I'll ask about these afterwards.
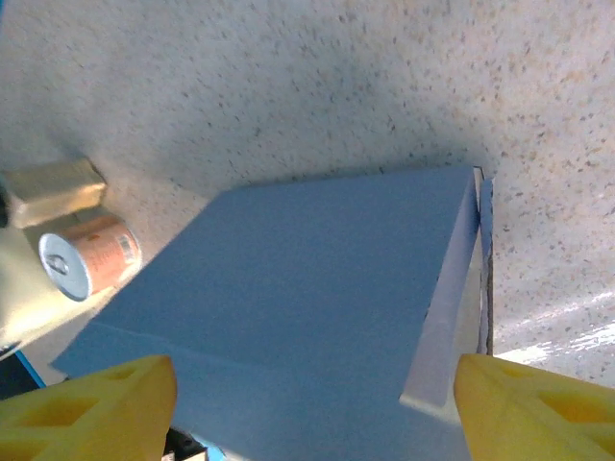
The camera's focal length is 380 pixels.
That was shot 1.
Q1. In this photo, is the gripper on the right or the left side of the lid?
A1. Right

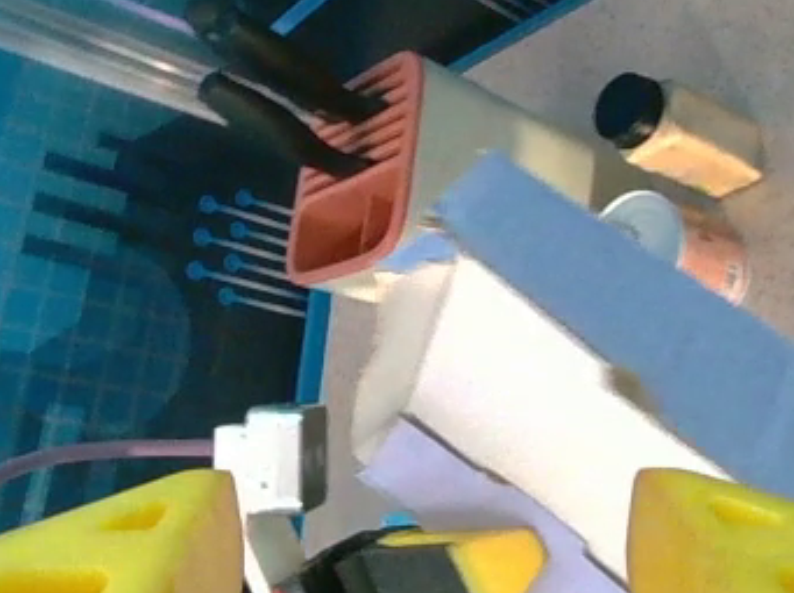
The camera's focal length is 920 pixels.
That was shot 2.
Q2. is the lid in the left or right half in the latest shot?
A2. Right

